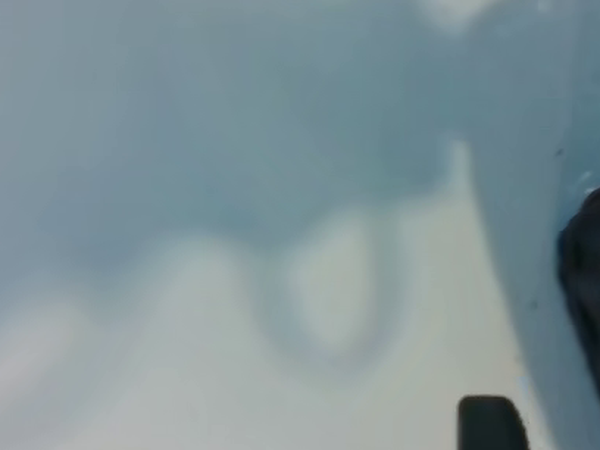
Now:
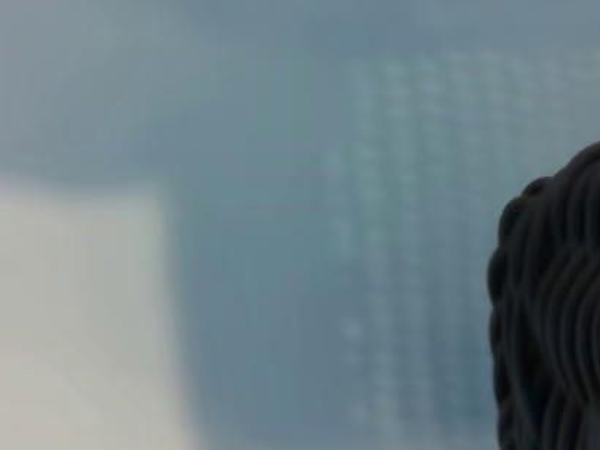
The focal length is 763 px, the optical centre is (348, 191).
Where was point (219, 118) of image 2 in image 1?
[553, 107]
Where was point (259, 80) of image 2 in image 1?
[582, 87]
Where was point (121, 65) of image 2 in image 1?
[501, 58]
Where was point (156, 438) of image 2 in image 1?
[483, 320]
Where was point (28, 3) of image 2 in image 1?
[455, 8]
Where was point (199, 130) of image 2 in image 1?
[540, 112]
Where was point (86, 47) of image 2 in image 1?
[483, 42]
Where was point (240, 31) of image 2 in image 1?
[575, 52]
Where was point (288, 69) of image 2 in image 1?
out of view
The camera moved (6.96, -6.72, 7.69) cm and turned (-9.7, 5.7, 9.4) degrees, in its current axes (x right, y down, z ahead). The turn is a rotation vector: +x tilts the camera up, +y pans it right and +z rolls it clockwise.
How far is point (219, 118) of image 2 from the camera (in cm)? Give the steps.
Match in image 1: (553, 107)
Lens distortion: small
Without the rotation = (553, 107) rotated by (9.7, -5.7, -9.4) degrees = (452, -51)
Parallax in x = 452 - 219 = 233 px
Pixels from centre = 452 - 348 = 104 px
Depth = (focal length * move right - pixels from centre * move ahead) / parallax = (763 * 6.96 - 104 * 7.69) / 233 = (5310.48 - 799.76) / 233 = 4510.72 / 233 = 19.4 cm
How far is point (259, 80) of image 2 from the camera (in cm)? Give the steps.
Match in image 1: (582, 87)
Lens distortion: small
Without the rotation = (582, 87) rotated by (9.7, -5.7, -9.4) degrees = (478, -76)
Parallax in x = 478 - 259 = 219 px
Pixels from centre = 478 - 348 = 130 px
Depth = (focal length * move right - pixels from centre * move ahead) / parallax = (763 * 6.96 - 130 * 7.69) / 219 = (5310.48 - 999.7) / 219 = 4310.78 / 219 = 19.7 cm
